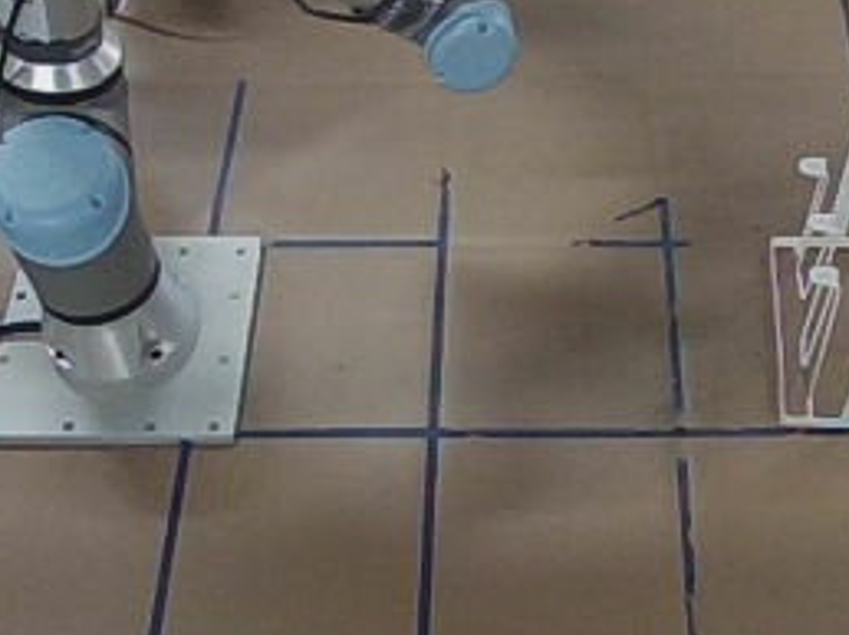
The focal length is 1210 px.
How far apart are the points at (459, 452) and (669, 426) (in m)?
0.206
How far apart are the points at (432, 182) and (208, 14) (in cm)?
38.8
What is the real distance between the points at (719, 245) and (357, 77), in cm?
48.3
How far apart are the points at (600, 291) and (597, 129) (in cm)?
23.7
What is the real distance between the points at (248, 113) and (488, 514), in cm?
60.0
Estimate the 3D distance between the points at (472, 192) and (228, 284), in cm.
28.3
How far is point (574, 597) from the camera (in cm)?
109.5
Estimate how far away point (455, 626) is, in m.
1.083
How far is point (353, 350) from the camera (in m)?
1.228
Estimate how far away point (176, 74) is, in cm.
143.2
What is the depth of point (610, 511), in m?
1.136
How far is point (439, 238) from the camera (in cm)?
130.3
